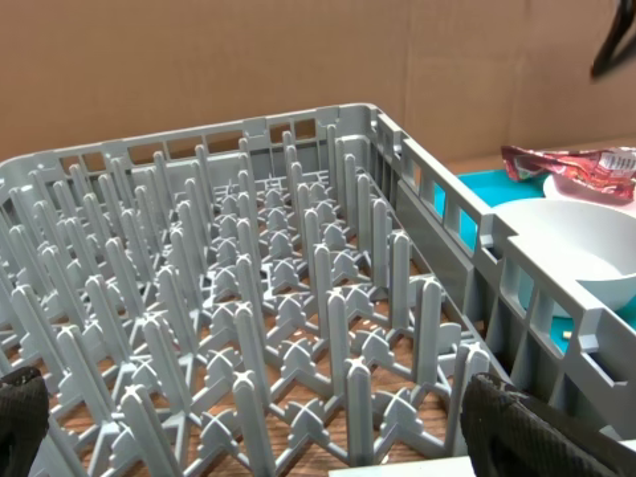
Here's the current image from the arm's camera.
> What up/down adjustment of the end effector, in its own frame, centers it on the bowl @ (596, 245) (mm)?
Down by 88 millimeters
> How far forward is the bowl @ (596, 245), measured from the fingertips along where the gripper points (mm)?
246 millimeters
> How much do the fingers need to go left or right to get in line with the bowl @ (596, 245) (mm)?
Right by 284 millimeters
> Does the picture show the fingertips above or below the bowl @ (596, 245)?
Below
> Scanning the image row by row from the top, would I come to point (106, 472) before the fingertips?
No
